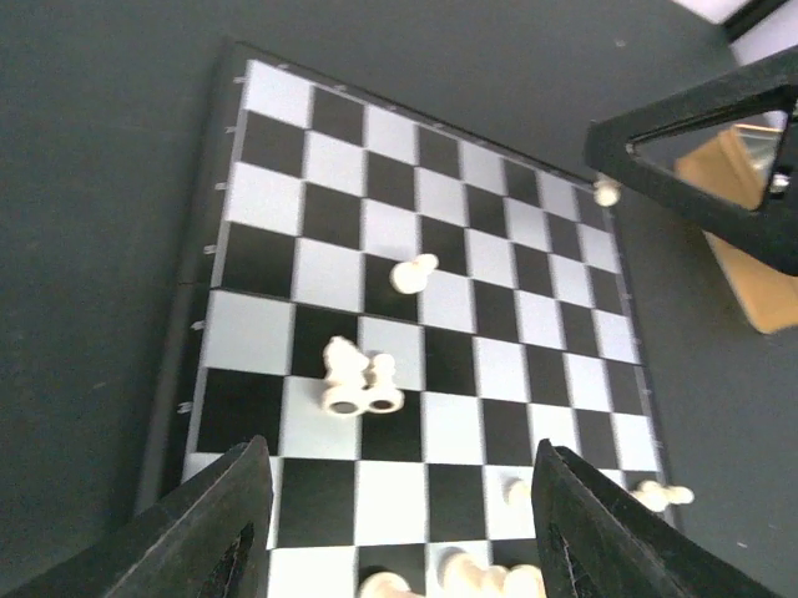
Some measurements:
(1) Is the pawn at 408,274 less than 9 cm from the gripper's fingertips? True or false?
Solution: false
